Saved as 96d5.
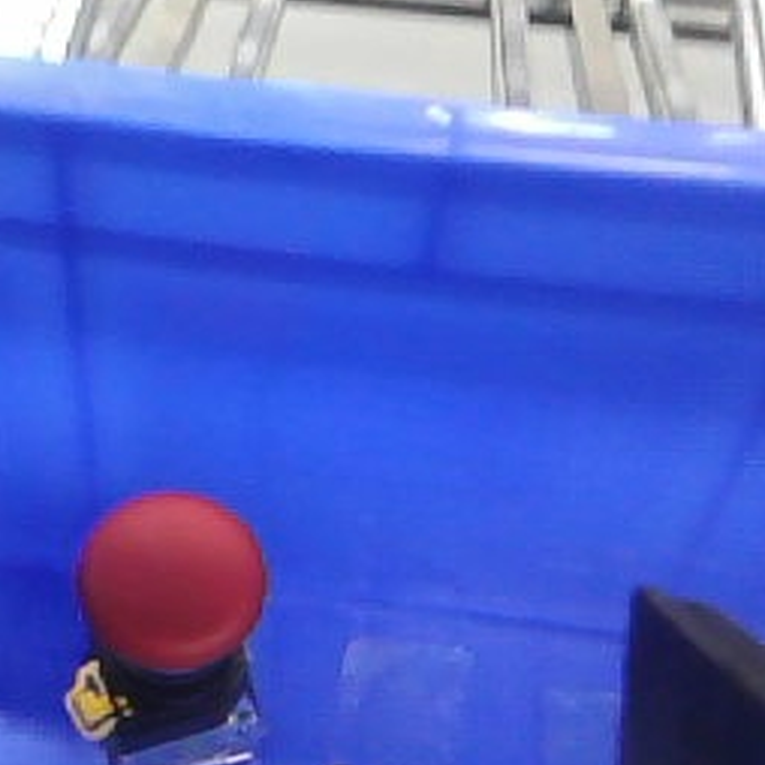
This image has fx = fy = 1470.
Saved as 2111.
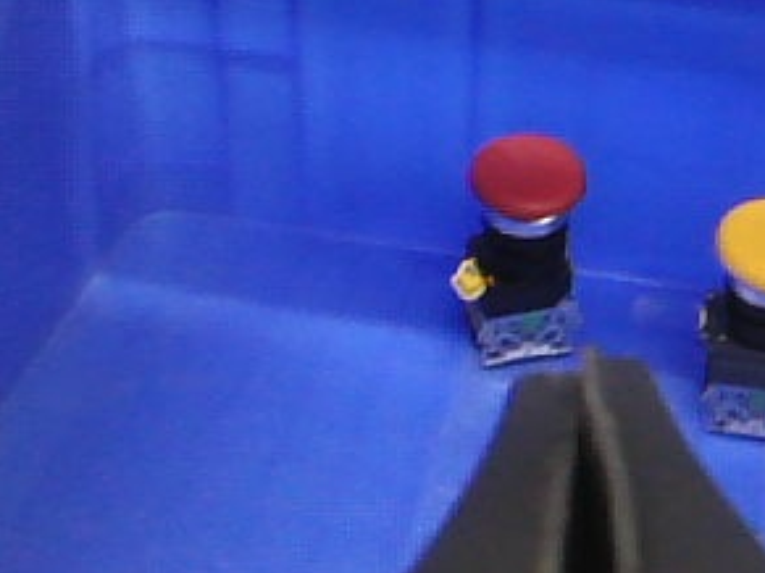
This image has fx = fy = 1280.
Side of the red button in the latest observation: right.
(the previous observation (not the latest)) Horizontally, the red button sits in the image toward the left.
